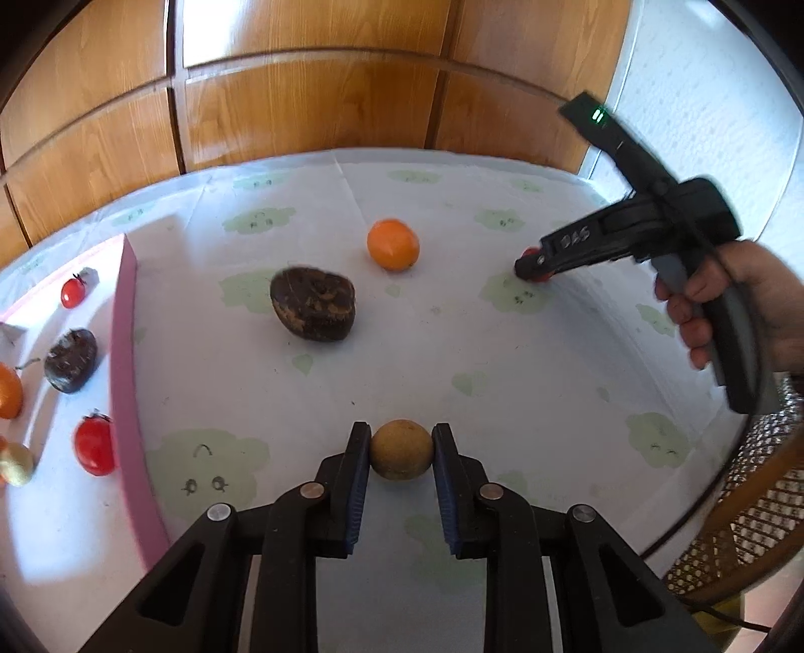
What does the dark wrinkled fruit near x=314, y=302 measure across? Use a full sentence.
The real width of the dark wrinkled fruit near x=314, y=302 is roughly 4.4 cm.
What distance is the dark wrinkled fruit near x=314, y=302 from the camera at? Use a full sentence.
Looking through the camera, the dark wrinkled fruit near x=314, y=302 is about 14.8 cm away.
